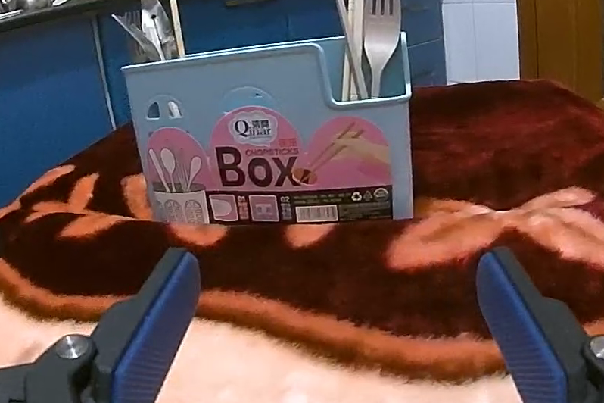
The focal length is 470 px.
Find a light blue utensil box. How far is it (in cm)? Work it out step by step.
Location: (244, 135)
Edges: (265, 45), (273, 221)
Span in the image = √((273 − 265)² + (221 − 45)²) = 176 px
Physical span ≈ 11.1 cm
Depth = focal length × physical span ÷ span in the image = 470 × 11.1 ÷ 176 = 29.6 cm
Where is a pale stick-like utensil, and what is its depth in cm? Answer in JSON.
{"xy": [349, 39], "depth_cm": 31.3}
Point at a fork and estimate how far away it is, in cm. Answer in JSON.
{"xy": [382, 18], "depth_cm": 31.1}
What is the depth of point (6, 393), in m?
0.058
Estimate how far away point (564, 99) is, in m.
0.433
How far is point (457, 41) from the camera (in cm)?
165.0
